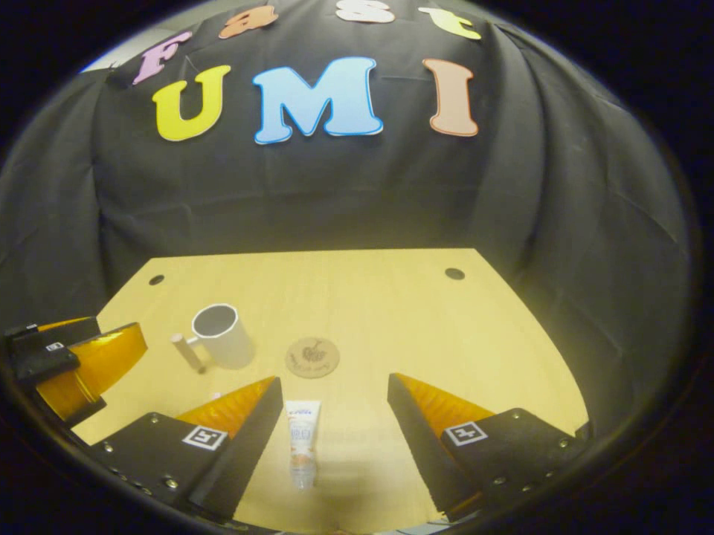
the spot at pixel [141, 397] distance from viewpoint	210 mm.
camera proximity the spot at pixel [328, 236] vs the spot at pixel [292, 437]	The spot at pixel [292, 437].
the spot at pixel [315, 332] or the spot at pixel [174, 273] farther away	The spot at pixel [174, 273].
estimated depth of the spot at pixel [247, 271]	576 mm.
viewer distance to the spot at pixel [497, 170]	564 mm.
